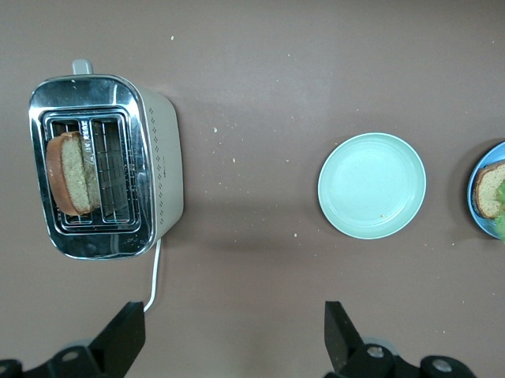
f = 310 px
How far is the slice at 72,177 from me, looking through this camera?
37.2 centimetres
Measure the width of the slice at 72,177 from the image.
5.8 centimetres
What's the span of the slice at 72,177 along its longest direction?
10.0 centimetres
Given the blue plate at 486,224 and the toaster, return the one farther from the camera.
The blue plate
